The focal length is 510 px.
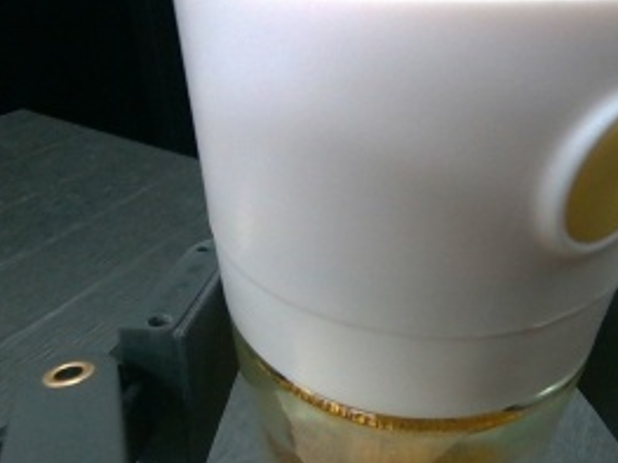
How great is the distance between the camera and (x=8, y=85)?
120.2 cm

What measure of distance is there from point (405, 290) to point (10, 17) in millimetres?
1375

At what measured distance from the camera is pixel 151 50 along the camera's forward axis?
1.387 meters

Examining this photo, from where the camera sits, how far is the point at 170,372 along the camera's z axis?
7.9 centimetres

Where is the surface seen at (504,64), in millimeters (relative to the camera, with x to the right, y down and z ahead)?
(18, -15, 46)

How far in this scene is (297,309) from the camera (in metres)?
0.068

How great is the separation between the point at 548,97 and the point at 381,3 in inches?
0.72

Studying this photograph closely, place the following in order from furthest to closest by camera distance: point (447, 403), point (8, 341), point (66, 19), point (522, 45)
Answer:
1. point (66, 19)
2. point (8, 341)
3. point (447, 403)
4. point (522, 45)

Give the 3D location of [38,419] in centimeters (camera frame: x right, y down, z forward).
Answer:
(-3.3, 2.3, 6.6)

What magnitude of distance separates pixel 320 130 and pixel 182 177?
473 millimetres

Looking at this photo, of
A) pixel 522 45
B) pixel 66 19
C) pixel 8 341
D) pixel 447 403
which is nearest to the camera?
pixel 522 45

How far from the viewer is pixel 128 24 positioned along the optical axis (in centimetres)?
140.6

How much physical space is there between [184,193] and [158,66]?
3.445 feet

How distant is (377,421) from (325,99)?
4.7 centimetres

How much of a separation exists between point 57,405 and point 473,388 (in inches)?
2.15

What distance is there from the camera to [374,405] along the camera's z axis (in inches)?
2.80

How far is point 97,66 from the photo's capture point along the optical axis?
1.369 meters

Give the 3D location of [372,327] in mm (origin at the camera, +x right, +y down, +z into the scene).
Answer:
(8, 12, 64)

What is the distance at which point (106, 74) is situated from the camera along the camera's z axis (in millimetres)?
1398

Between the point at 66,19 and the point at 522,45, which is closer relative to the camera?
the point at 522,45

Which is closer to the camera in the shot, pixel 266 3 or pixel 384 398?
pixel 266 3

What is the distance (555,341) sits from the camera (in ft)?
0.225

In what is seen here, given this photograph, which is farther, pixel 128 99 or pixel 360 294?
pixel 128 99
